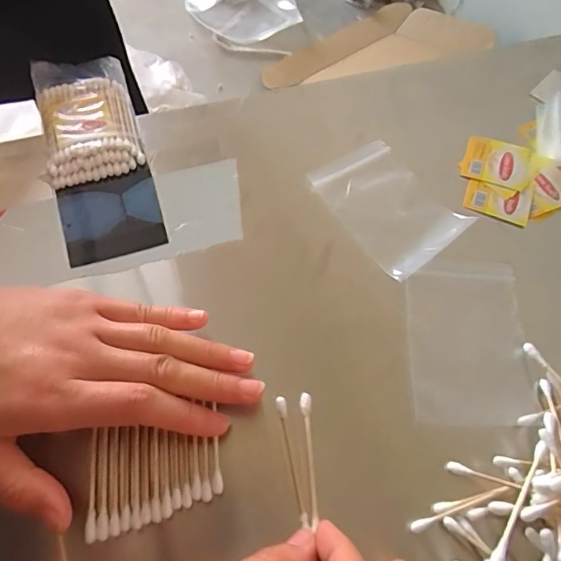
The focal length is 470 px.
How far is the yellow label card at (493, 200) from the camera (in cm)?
32.7
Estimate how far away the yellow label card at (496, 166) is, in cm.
34.2
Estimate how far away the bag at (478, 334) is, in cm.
27.4
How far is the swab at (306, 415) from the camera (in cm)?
24.3
